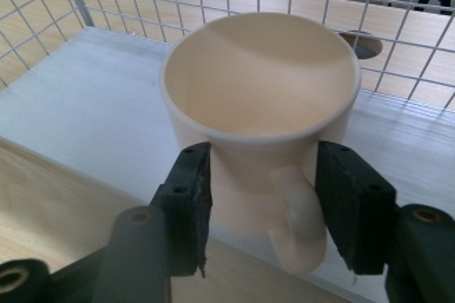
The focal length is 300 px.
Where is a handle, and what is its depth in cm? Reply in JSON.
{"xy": [303, 220], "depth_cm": 9.3}
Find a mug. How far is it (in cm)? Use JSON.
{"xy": [260, 72], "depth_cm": 19.7}
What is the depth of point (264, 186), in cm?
12.3
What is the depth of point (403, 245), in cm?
6.6
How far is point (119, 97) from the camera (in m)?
0.254
